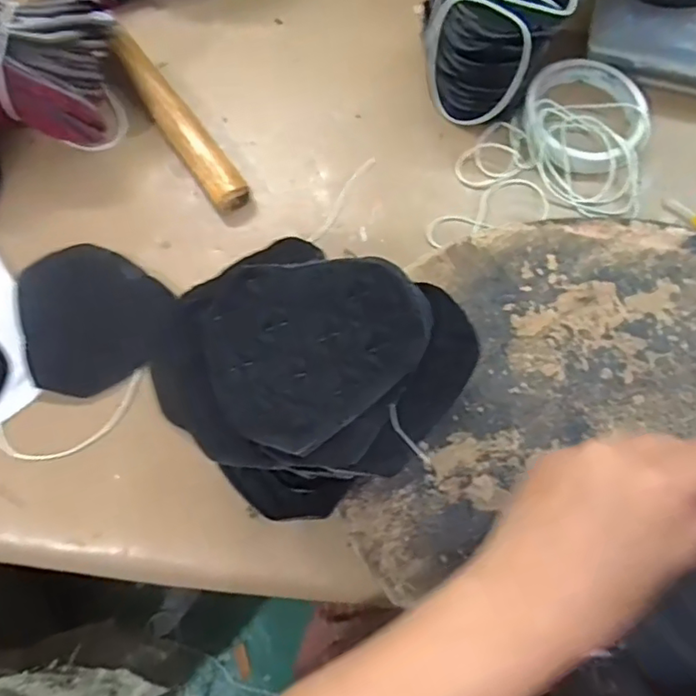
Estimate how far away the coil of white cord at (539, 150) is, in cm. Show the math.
Edge pixels: (428, 239), (640, 88)
True size ≈ 19.2 cm
Size in pixels = √((640 - 428)² + (239 - 88)²) = 260 px
Focal length ≈ 570 px
Distance from the camera = focal length · true size / size in pixels = 570 · 19.2 / 260 = 42.1 cm
